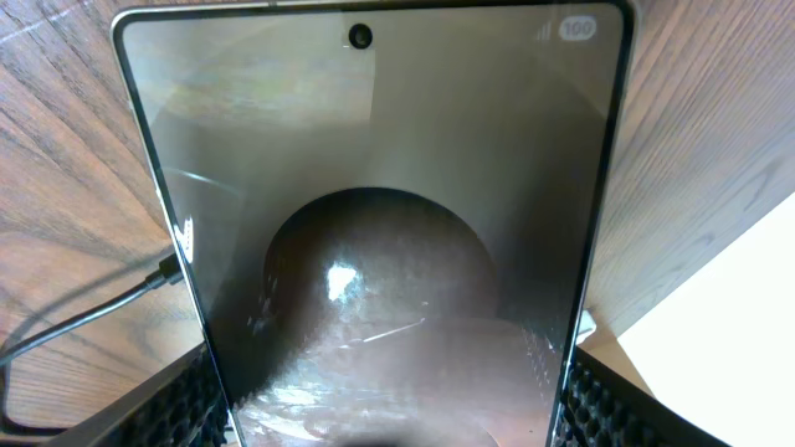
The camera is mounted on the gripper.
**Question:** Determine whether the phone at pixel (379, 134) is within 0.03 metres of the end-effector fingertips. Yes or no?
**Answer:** No

